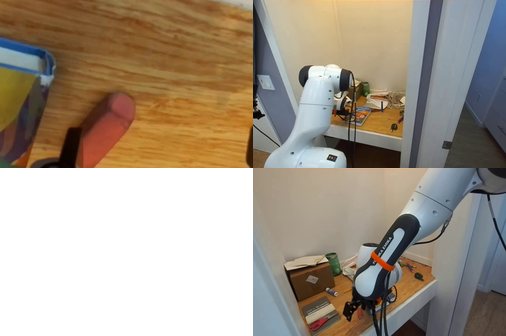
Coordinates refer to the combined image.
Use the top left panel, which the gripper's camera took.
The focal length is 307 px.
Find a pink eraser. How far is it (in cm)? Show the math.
Position in the image: (107, 132)
Opposite edges: (85, 118), (115, 144)
Span in pixels = √((115 − 85)² + (144 − 118)²) = 40 px
True span ≈ 2.3 cm
Depth = focal length × true span ÷ span in pixels = 307 × 2.3 ÷ 40 = 17.7 cm
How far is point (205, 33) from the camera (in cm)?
16.7
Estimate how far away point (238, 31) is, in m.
0.170
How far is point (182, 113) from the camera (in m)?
0.193
